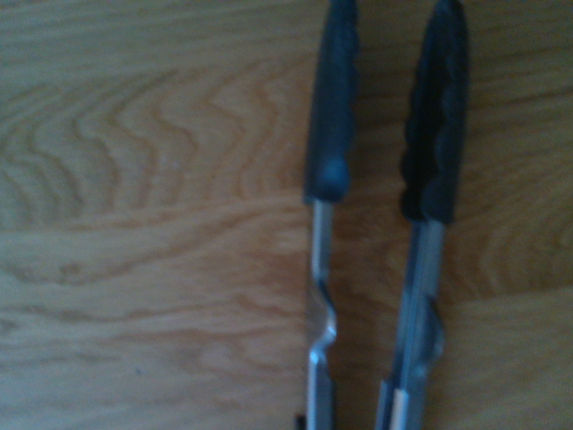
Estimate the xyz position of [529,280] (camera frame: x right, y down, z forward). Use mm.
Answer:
(94, 27, 212)

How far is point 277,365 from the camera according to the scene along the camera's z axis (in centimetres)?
20.2

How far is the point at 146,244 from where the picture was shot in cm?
20.3

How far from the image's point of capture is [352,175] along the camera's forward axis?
8.36 inches

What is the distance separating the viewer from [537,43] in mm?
224

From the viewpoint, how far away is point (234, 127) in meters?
0.21

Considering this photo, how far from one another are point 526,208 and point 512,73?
0.06 metres

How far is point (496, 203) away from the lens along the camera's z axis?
21.5 centimetres

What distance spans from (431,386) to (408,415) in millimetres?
17

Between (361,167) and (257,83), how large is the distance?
0.05m

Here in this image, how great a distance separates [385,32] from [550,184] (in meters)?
0.09

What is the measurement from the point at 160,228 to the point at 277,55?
8.2cm

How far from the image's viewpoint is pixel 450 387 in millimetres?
205

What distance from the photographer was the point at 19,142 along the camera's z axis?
0.20 meters

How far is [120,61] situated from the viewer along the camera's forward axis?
0.21m

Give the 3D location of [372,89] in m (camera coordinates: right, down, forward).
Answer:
(0.034, -0.048, 0.217)

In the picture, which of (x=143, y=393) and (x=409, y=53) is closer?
(x=143, y=393)

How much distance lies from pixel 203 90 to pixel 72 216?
6.8 cm

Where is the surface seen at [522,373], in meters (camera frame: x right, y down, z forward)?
(0.089, 0.062, 0.208)
